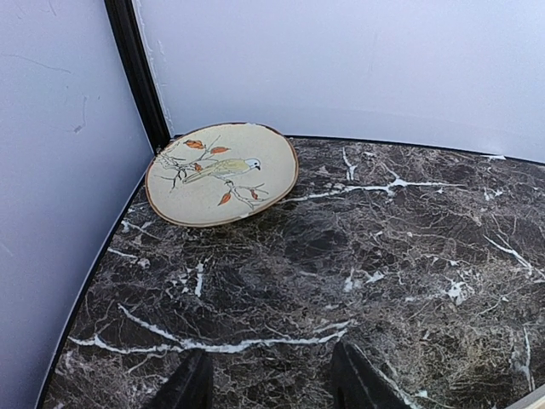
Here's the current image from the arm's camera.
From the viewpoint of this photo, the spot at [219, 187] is 360 millimetres away.
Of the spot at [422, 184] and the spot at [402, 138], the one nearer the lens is the spot at [422, 184].
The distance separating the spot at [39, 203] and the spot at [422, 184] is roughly 474 millimetres.
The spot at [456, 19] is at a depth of 276 millimetres.
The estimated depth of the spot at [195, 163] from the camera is 397 millimetres.
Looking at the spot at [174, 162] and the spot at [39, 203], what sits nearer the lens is the spot at [39, 203].
